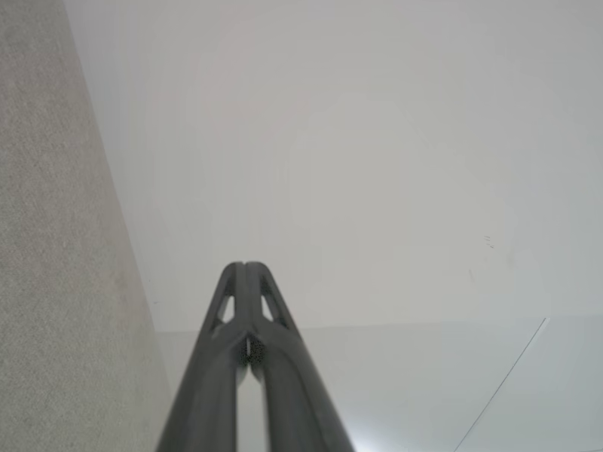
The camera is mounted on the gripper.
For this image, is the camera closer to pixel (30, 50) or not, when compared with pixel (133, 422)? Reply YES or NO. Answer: YES
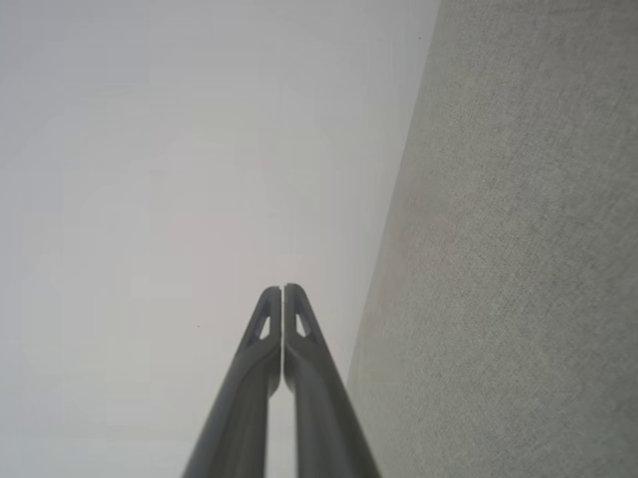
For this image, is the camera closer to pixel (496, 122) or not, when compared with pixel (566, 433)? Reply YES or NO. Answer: NO
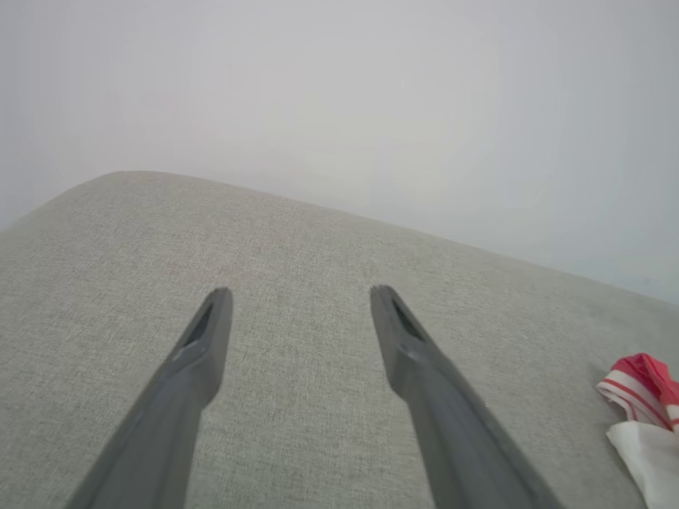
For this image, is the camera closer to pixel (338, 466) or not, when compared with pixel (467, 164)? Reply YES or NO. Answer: YES
